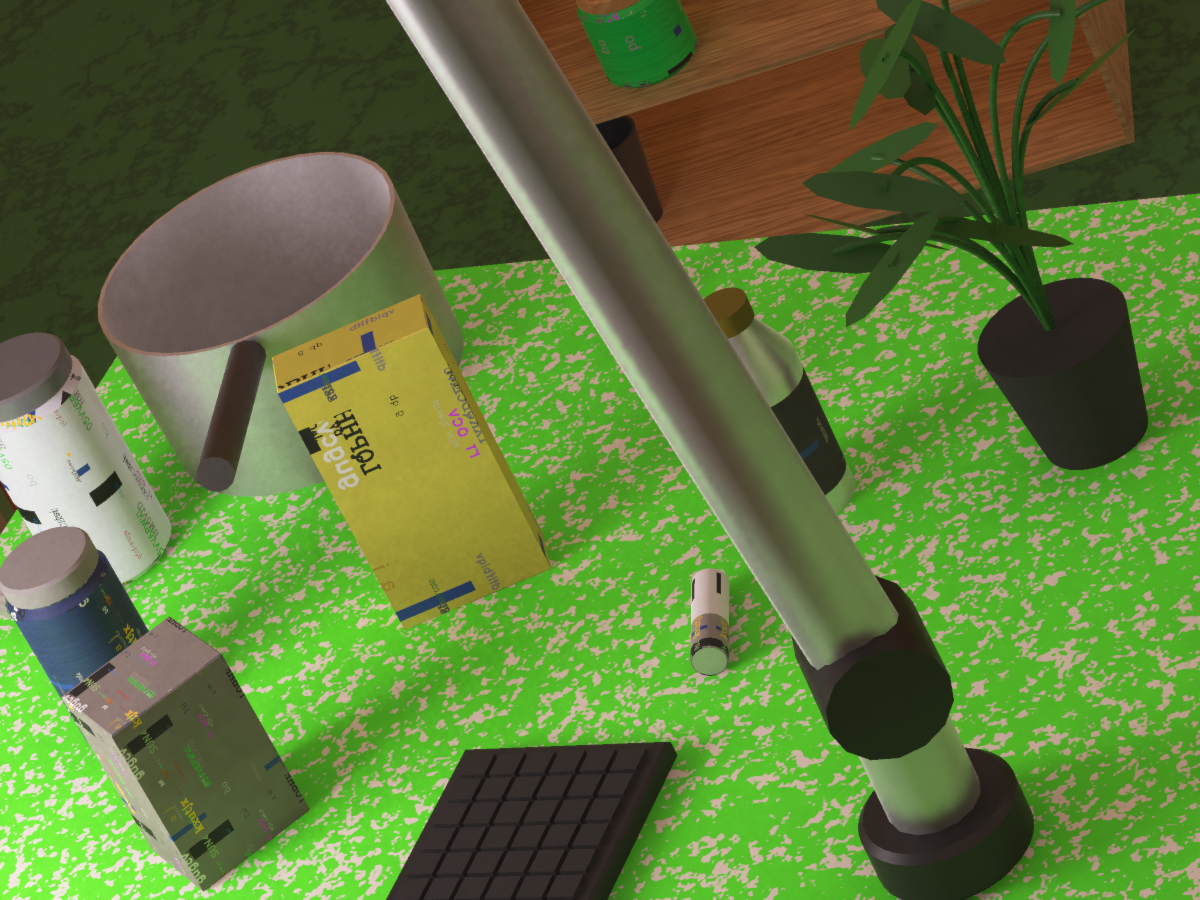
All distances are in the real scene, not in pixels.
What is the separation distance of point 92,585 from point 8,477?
17.7cm

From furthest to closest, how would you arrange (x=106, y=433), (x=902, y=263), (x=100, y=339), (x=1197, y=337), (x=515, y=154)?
(x=100, y=339), (x=106, y=433), (x=1197, y=337), (x=902, y=263), (x=515, y=154)

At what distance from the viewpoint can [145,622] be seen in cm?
283.8

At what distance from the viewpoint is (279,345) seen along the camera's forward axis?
2.827 metres

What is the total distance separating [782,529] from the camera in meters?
2.236

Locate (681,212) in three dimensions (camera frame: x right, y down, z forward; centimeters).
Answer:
(7.4, -21.5, 428.1)

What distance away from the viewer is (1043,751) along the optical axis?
241.9cm

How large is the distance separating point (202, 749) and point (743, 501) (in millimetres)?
470

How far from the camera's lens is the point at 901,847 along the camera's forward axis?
7.700 ft

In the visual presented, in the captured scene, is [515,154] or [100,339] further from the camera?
[100,339]

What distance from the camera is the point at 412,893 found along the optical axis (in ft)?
8.205

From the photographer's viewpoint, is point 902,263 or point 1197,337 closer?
point 902,263

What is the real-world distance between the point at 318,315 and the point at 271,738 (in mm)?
280

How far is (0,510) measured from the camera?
158.34 inches

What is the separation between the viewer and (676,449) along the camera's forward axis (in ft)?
7.279

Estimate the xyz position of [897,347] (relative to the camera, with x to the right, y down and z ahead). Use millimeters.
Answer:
(174, -60, 2758)

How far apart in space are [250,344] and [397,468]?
0.628 ft

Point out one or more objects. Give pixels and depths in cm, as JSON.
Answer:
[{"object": "pot", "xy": [248, 285], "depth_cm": 302.2}, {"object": "box", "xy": [411, 461], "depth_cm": 266.5}]
